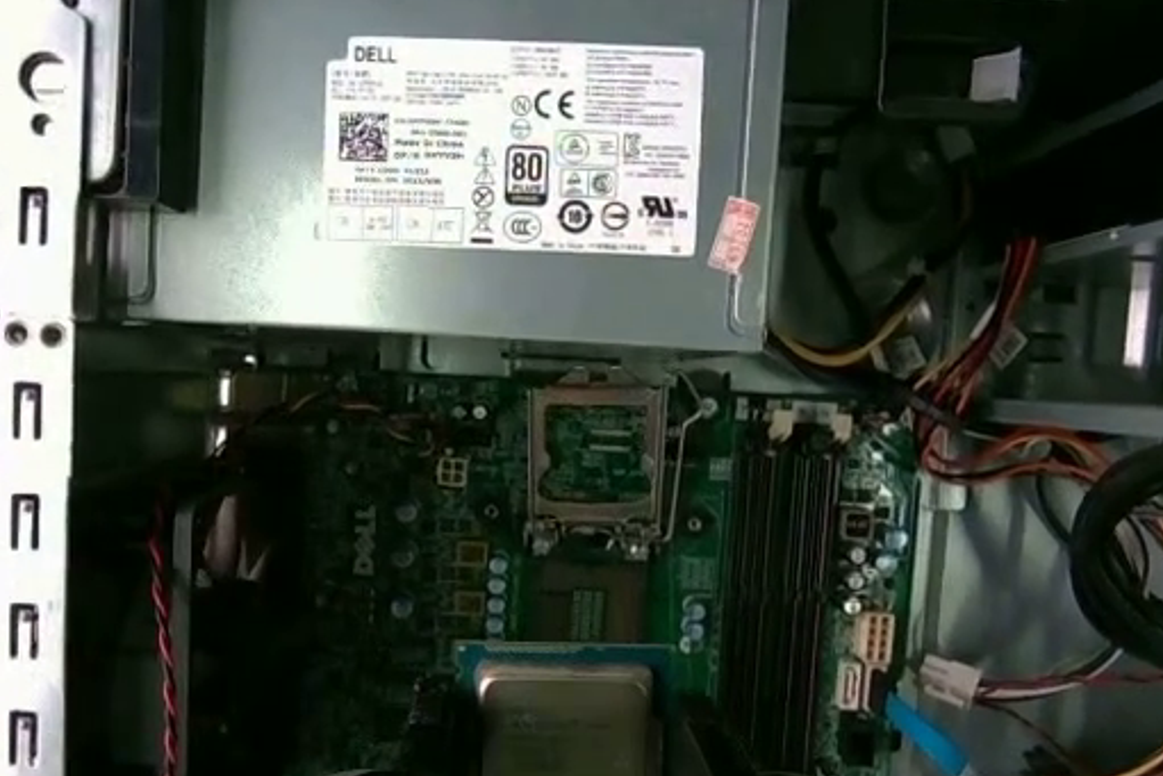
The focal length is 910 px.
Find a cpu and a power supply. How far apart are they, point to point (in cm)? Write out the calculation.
Cpu: at (561, 756), depth: about 15.6 cm
Power supply: at (469, 153), depth: about 18.6 cm
Difference in the image plane: about 11.5 cm
Depth difference = 18.6 - 15.6 = 3.0 cm
Total distance = sqrt(difference in the image plane^2 + depth difference^2) = sqrt(11.5^2 + 3.0^2) = 11.9 cm
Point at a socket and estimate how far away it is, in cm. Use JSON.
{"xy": [599, 463], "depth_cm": 33.2}
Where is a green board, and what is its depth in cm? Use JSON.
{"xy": [413, 560], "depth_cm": 33.2}
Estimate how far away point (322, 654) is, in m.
0.339
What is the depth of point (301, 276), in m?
0.189
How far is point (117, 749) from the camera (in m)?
0.195
